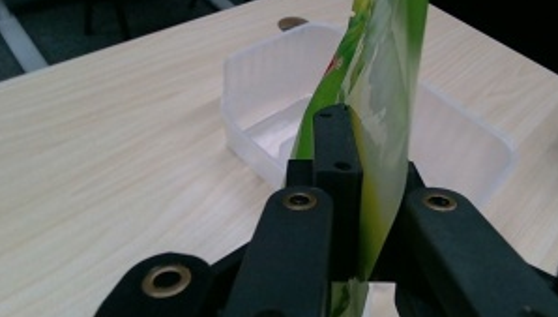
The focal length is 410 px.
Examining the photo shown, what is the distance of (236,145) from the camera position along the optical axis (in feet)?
1.264

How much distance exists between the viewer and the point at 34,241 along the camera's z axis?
336 millimetres

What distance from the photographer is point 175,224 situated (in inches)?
13.89

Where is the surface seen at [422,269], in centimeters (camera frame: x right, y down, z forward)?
(2.4, 1.9, 6.7)

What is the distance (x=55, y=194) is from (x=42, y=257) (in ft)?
0.193

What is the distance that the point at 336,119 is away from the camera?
109 millimetres

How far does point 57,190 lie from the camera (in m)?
0.366

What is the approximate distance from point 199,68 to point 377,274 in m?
0.441

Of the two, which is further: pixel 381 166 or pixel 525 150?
pixel 525 150

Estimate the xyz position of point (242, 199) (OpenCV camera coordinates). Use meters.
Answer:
(-0.032, 0.037, 0.373)

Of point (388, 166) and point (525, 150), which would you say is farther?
point (525, 150)

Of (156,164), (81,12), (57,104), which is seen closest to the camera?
(156,164)

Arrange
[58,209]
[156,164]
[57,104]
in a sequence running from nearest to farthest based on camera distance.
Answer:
1. [58,209]
2. [156,164]
3. [57,104]

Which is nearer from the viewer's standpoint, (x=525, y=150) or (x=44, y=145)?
(x=44, y=145)

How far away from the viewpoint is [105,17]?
1.625 metres

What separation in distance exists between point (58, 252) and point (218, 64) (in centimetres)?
26.8

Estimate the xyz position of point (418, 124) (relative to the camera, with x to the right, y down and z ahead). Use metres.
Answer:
(0.135, -0.032, 0.380)

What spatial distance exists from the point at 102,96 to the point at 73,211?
0.471ft

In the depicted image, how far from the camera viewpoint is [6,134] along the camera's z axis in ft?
1.320

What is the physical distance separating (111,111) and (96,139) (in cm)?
4.0

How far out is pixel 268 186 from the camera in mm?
384

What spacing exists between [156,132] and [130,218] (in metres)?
0.100

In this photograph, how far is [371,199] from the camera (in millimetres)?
82
